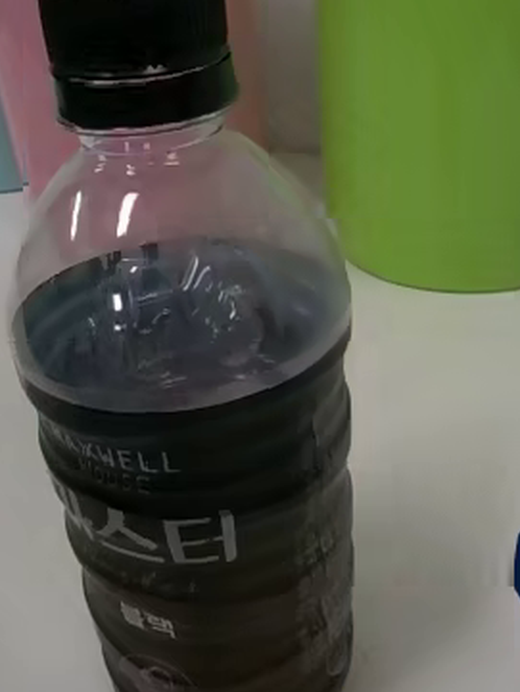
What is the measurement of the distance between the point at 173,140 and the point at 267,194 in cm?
2.1

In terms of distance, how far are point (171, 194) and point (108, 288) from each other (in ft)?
0.062

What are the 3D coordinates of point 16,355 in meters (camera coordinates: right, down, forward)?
(-0.045, 0.002, 0.138)

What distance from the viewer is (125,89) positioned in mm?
116

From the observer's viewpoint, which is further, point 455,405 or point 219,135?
point 455,405

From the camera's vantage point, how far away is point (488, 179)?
356mm

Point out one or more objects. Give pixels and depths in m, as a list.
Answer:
- lime green bin (486,16): 0.318 m
- PET bottle (185,380): 0.126 m

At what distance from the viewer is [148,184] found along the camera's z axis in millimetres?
124

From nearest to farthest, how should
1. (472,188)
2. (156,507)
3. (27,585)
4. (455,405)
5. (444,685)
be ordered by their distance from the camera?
(156,507), (444,685), (27,585), (455,405), (472,188)

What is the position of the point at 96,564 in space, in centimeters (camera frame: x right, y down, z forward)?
(-3.5, 4.6, 15.9)

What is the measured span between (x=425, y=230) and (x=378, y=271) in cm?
3.7

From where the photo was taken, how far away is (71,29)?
0.113 metres

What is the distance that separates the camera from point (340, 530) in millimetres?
171

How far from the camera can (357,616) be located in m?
0.230

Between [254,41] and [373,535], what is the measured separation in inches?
11.85

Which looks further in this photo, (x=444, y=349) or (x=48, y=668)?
(x=444, y=349)

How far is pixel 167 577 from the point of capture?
15.0cm

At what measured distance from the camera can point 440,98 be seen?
0.340 metres
